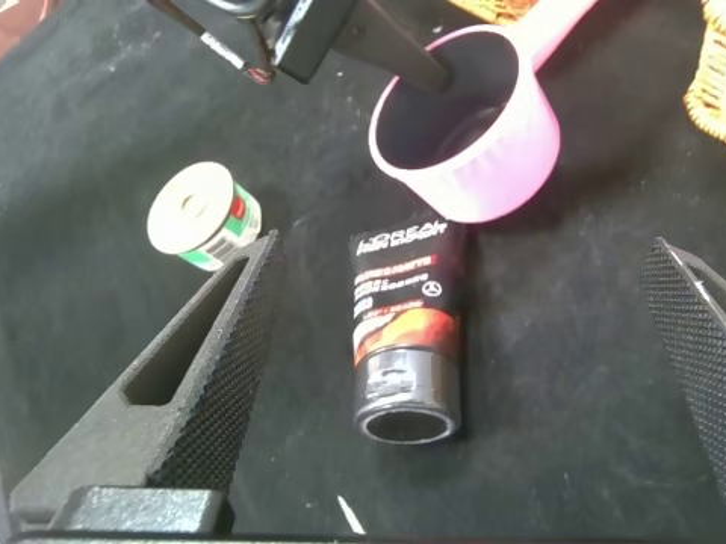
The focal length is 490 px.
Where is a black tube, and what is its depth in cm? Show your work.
Location: (409, 265)
Edges: (354, 330), (459, 330)
Apparent span = 459 - 354 = 105 px
True span: about 5.0 cm
Distance = focal length * true span / apparent span = 490 * 5.0 / 105 = 23.3 cm
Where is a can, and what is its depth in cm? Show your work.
Location: (204, 224)
Edges: (164, 253), (238, 186)
Apparent span = sqrt((238 - 164)^2 + (253 - 186)^2) = 100 px
True span: about 6.2 cm
Distance = focal length * true span / apparent span = 490 * 6.2 / 100 = 30.4 cm
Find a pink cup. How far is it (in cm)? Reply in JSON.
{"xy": [480, 165], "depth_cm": 22.1}
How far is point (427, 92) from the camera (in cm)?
25.6
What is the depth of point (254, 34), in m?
0.202
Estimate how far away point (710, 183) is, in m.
0.246
